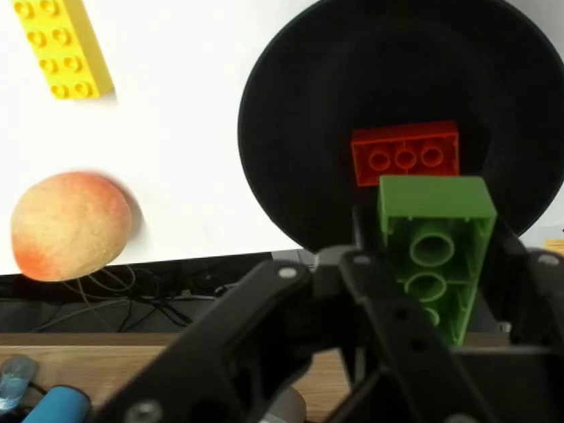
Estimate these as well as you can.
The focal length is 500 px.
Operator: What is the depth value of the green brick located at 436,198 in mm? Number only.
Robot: 146
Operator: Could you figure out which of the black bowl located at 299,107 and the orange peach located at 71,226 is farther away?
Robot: orange peach
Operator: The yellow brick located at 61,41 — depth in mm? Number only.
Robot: 306
